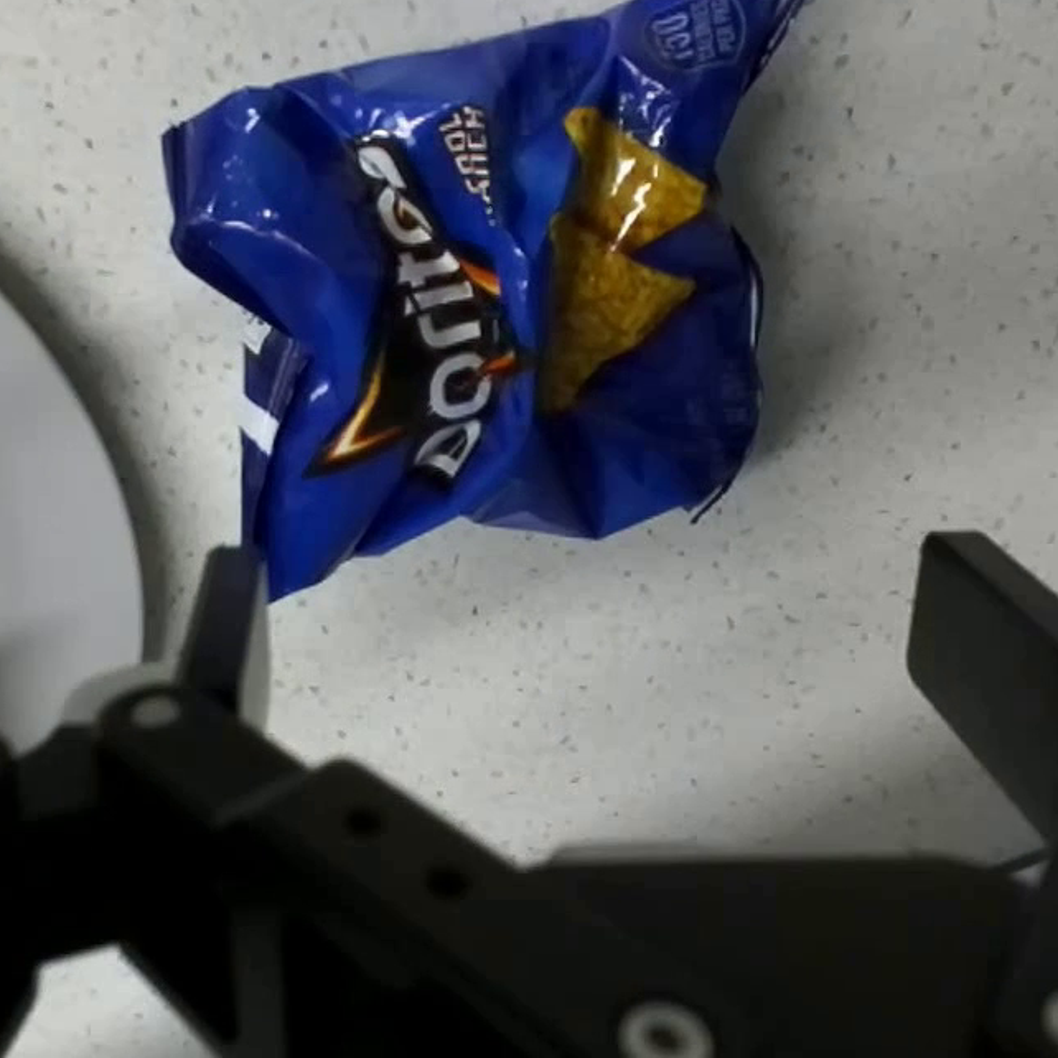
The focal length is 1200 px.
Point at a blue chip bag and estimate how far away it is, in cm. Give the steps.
Pixel: (445, 206)
Edge pixels: (477, 44), (592, 536)
Size in pixels = √((592 - 477)² + (536 - 44)²) = 505 px
Actual size ≈ 11.2 cm
Distance from the camera = focal length × actual size / size in pixels = 1200 × 11.2 / 505 = 26.6 cm
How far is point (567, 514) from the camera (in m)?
0.274
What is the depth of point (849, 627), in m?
0.344
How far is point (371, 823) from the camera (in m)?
0.091
